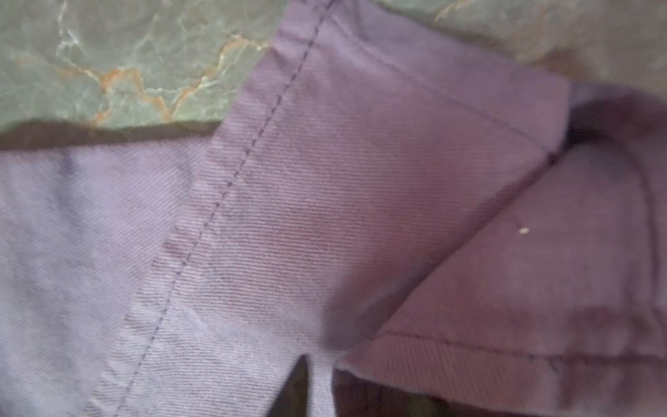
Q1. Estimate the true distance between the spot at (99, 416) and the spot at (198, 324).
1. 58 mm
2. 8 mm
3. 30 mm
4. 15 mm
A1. 1

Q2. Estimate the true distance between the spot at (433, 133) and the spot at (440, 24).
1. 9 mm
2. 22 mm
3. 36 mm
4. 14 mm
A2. 3

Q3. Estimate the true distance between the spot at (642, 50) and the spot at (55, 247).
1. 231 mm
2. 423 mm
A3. 1

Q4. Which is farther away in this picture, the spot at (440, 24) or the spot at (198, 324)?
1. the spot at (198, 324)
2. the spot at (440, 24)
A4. 1

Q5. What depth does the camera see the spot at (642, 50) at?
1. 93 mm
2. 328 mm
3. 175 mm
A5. 1

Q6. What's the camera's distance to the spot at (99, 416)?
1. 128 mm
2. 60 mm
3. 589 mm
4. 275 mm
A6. 1

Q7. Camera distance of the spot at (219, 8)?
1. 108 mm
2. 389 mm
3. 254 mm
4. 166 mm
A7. 1

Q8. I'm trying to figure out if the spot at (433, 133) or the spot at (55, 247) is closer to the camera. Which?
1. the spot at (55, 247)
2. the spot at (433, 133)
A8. 2

